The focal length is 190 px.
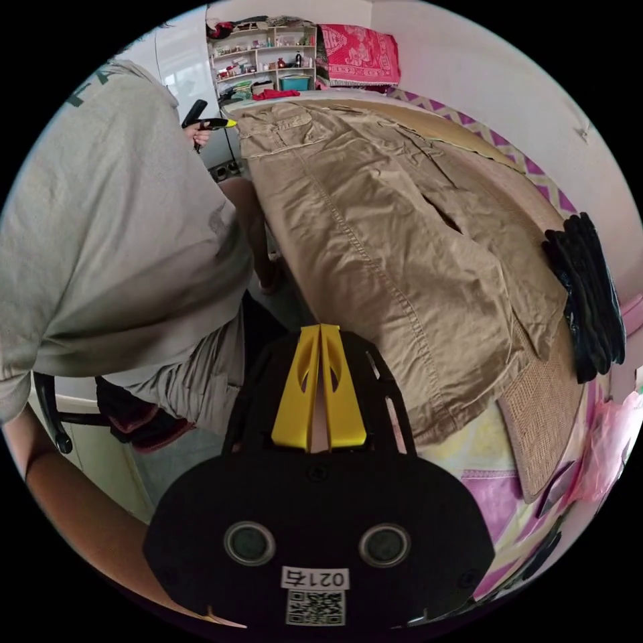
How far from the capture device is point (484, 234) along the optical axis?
9.13 inches

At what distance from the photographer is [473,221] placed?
0.242 metres

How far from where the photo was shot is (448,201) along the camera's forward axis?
0.250 meters
